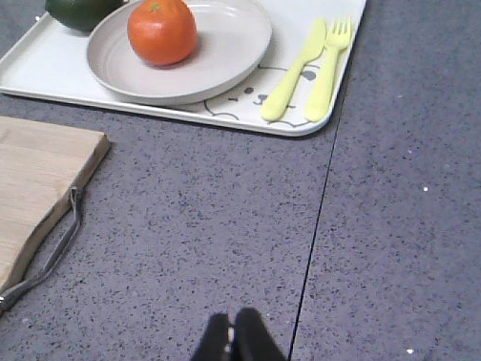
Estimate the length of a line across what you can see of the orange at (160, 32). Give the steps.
Actual size ≈ 7.0 cm
Edge pixels: (128, 32), (197, 32)
Size in pixels = 197 − 128 = 69 px
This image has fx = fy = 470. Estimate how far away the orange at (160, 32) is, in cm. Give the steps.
Depth = focal length × actual size / size in pixels = 470 × 7.0 / 69 = 47.7 cm
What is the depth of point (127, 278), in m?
0.358
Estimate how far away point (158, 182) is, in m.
0.416
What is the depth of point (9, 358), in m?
0.328
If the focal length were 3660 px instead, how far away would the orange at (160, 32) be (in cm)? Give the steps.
Depth = focal length × actual size / size in pixels = 3660 × 7.0 / 69 = 371.3 cm
